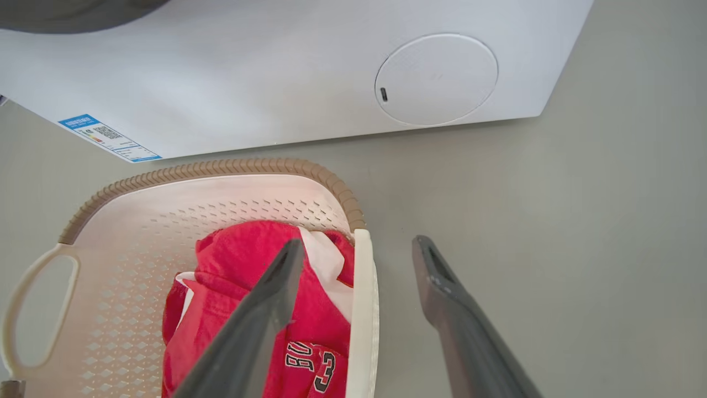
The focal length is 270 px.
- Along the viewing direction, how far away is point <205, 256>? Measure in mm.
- 213 millimeters
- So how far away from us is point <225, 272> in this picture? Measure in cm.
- 21.1 centimeters
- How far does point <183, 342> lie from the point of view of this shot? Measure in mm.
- 196 millimeters
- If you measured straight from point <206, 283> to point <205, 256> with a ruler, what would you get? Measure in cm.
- 2.1 centimeters
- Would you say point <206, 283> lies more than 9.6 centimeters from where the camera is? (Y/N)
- Y
